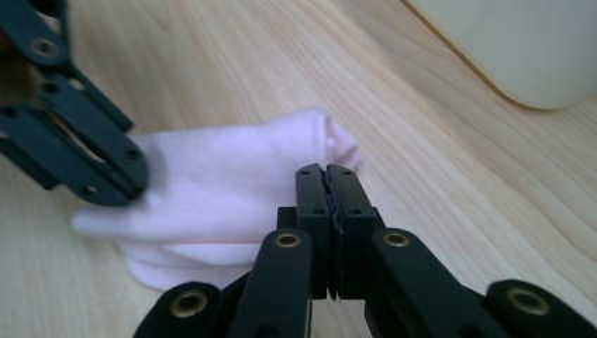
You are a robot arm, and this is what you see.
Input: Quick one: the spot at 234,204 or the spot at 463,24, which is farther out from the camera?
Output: spot at 463,24
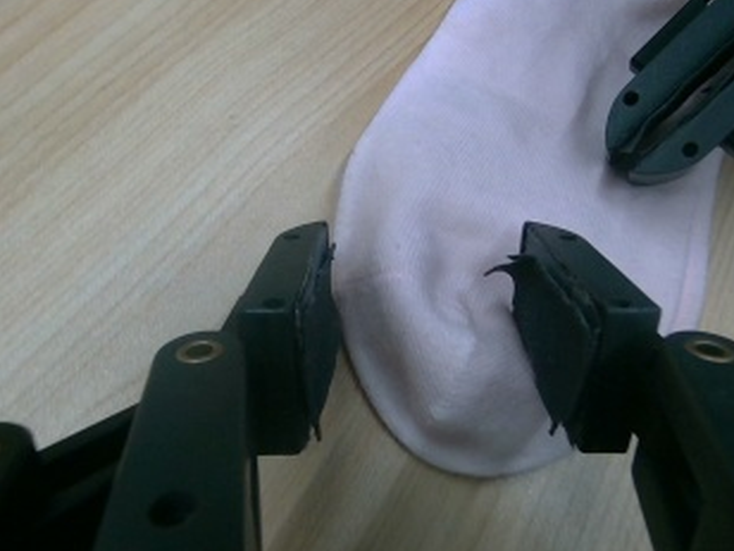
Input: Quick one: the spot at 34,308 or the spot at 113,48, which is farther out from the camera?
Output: spot at 113,48
